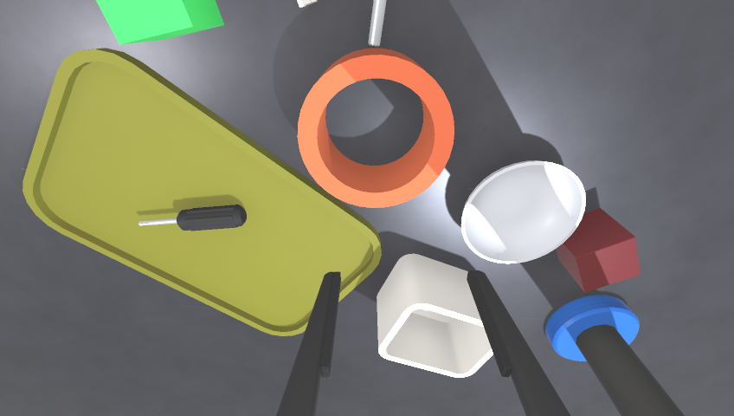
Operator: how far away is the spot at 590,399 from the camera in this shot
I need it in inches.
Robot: 17.6 in
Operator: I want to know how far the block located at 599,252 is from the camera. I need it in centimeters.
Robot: 25.6 cm
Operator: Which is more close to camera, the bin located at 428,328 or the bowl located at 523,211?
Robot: the bowl
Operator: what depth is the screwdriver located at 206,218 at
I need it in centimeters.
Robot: 26.7 cm
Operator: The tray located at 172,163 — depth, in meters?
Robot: 0.262 m
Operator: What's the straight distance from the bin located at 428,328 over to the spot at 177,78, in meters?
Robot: 0.324 m
